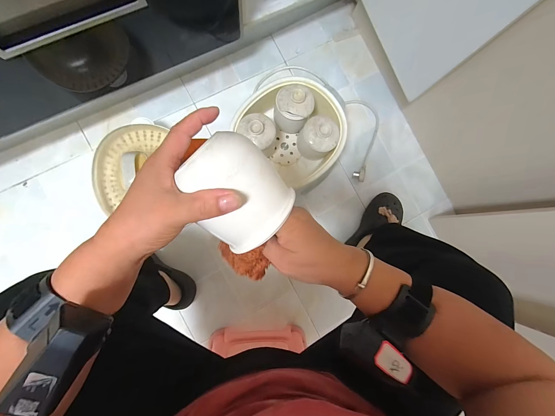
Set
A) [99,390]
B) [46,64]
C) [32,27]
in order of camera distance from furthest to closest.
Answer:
[46,64]
[32,27]
[99,390]

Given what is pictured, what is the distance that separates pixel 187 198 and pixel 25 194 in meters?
0.789

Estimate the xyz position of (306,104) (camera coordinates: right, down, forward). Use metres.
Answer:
(0.068, -0.240, 0.577)

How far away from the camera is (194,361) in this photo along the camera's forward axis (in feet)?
1.410

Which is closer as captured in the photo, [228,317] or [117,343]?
[117,343]

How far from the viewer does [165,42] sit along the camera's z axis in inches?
28.68

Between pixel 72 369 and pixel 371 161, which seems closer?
pixel 72 369

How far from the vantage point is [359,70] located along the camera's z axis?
2.551 ft

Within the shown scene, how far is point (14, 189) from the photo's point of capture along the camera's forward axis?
0.669 metres

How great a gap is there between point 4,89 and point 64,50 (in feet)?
0.654

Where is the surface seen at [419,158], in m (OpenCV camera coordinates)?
(0.451, -0.157, 0.780)

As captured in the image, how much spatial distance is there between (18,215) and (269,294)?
0.725 metres

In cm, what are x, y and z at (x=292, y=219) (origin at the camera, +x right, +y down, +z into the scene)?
(1.4, 1.1, 23.2)

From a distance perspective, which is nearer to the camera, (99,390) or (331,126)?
(99,390)

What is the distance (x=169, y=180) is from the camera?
20.0cm

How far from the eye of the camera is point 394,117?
0.780m

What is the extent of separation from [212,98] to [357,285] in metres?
0.676

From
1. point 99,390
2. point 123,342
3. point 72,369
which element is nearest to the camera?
point 72,369

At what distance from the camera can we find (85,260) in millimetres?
193

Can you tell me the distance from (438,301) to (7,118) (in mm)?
1025

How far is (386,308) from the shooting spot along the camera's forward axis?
0.233 m

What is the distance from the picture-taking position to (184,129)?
214 mm

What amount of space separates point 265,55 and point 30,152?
0.706 m
